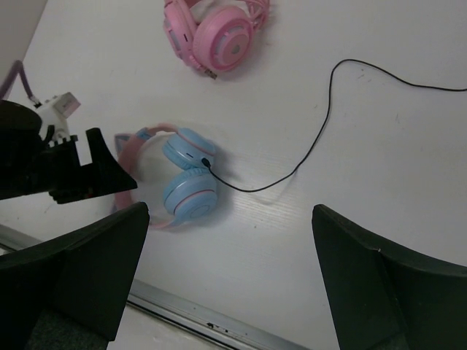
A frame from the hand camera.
<question>The headphones located at (x=216, y=45) and the cat ear located at (x=122, y=138), which one is more close to the robot fingers?</question>
<answer>Pretty sure it's the headphones.</answer>
<question>right shift needed to reach the blue ear cup located at (x=190, y=196)? Answer yes or no.</question>
<answer>No.</answer>
<question>How far in the gripper's pointing direction does the blue ear cup located at (x=190, y=196) lie beyond the fingertips?</question>
<answer>0.153 metres along the approach axis.</answer>
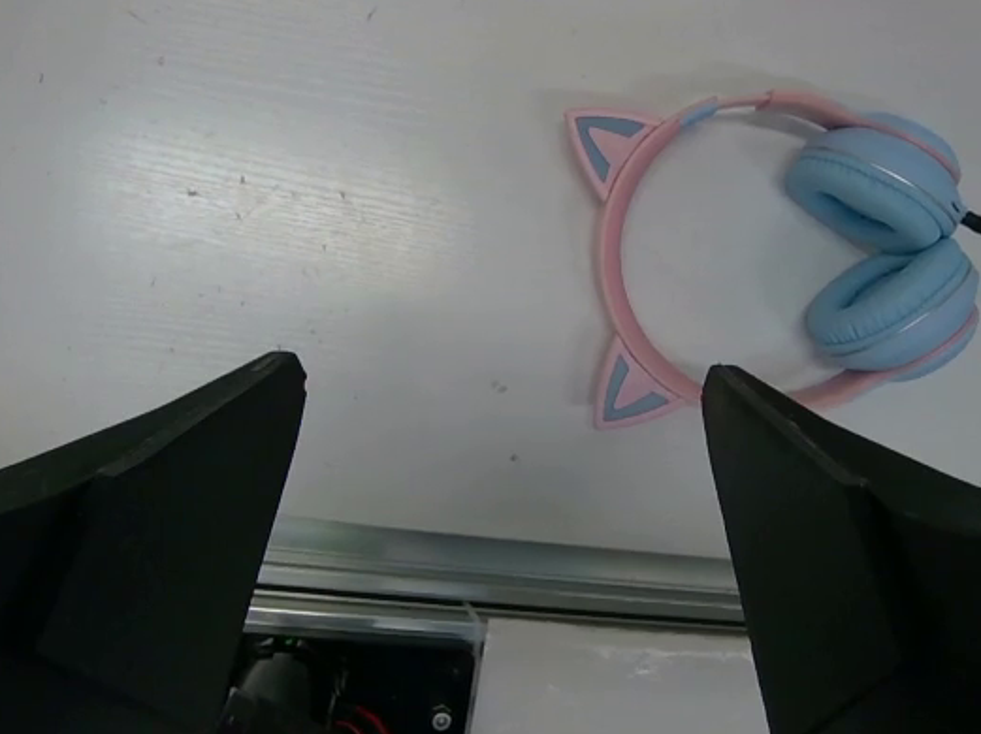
<question>right shift needed to reach the cat ear located at (x=601, y=134)? Answer yes or no.</question>
<answer>Yes.</answer>
<question>How far in the gripper's pointing direction does the blue ear cup located at (x=870, y=185) lie beyond the fingertips?</question>
<answer>0.197 metres along the approach axis.</answer>
